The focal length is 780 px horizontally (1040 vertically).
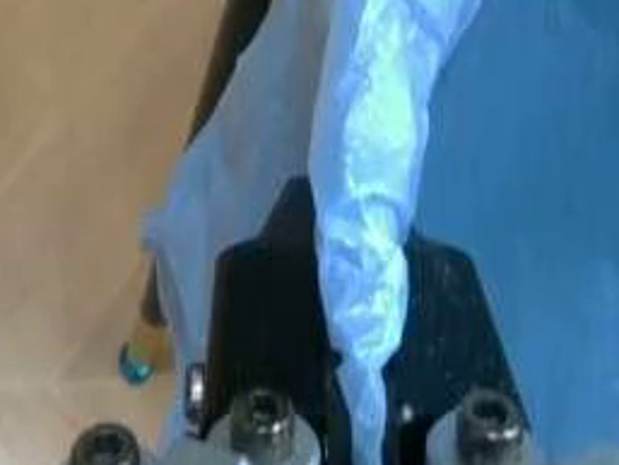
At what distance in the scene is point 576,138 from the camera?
219 millimetres

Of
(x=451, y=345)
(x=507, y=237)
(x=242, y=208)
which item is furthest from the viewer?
(x=507, y=237)

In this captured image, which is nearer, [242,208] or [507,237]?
[242,208]

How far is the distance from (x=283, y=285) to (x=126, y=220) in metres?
0.711

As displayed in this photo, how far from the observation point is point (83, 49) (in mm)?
835

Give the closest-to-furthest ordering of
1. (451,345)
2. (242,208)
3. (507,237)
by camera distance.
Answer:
(451,345), (242,208), (507,237)

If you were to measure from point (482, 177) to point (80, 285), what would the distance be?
608 millimetres

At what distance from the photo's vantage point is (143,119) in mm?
833

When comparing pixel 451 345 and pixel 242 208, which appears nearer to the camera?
pixel 451 345

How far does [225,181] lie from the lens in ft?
0.545

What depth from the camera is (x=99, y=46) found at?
2.763ft

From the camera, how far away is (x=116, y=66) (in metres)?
0.841

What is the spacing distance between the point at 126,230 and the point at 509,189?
0.619 m

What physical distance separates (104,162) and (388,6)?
0.737 m

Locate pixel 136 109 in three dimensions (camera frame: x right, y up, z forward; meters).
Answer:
(-0.186, 0.100, 0.834)

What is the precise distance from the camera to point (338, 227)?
3.96 inches

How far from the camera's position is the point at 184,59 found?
2.846ft

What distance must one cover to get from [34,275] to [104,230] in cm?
7.7

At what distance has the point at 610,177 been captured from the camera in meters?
0.222

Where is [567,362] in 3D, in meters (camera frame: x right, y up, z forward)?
(0.076, -0.029, 0.235)

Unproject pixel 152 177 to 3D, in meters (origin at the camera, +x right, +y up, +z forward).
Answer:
(-0.164, 0.045, 0.817)
